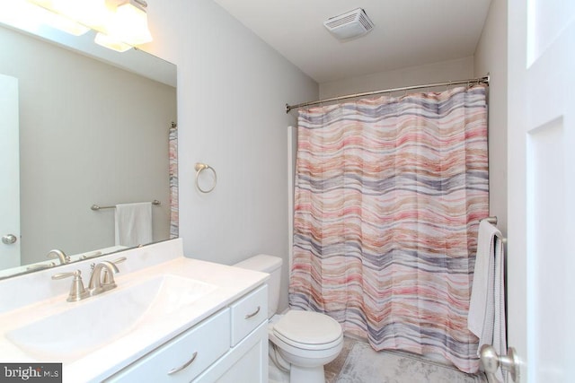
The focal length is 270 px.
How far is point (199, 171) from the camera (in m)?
1.547
